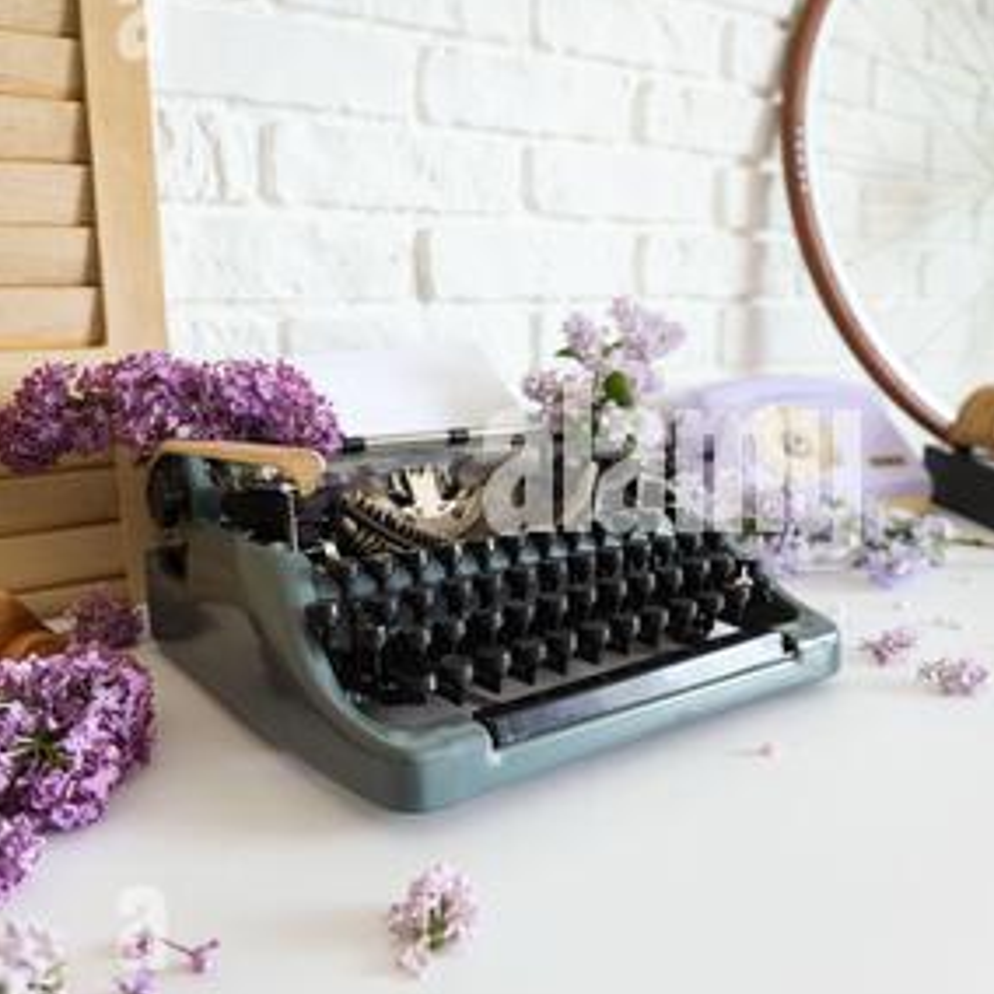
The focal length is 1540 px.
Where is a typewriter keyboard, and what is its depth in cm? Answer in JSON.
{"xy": [540, 624], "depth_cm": 77.7}
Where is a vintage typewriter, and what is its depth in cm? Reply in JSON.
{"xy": [456, 614], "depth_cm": 75.5}
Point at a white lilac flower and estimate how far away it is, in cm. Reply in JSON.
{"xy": [432, 915], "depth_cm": 59.2}
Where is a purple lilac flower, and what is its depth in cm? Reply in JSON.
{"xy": [159, 407], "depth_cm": 82.9}
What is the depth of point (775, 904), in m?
0.61
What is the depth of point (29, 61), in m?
0.87
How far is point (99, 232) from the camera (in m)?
0.91
